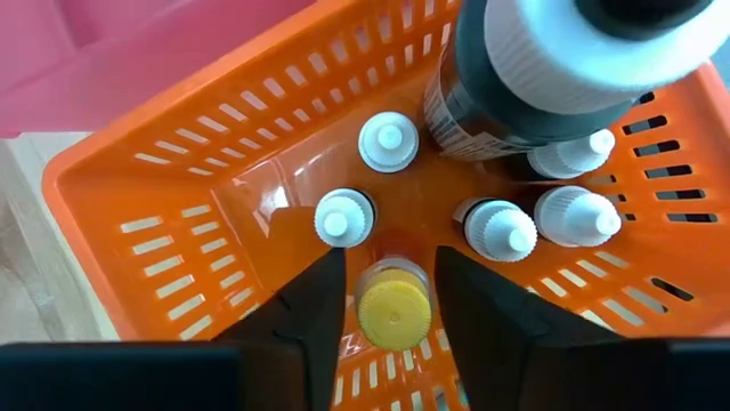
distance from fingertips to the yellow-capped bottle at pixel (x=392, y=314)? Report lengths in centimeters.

The yellow-capped bottle at pixel (x=392, y=314) is 3.1cm away.

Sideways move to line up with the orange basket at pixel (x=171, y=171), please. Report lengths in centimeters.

Maybe 7.3cm left.

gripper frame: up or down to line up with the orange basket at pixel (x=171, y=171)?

It's up.

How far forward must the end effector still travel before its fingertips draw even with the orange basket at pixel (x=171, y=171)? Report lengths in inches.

0.8in forward.

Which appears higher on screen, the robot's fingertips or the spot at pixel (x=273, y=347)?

In the photo, the robot's fingertips appear higher than the spot at pixel (x=273, y=347).

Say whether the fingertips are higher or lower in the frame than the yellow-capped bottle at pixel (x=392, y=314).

The fingertips are higher in the frame.

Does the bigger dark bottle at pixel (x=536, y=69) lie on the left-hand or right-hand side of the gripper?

Right, judging by the image.

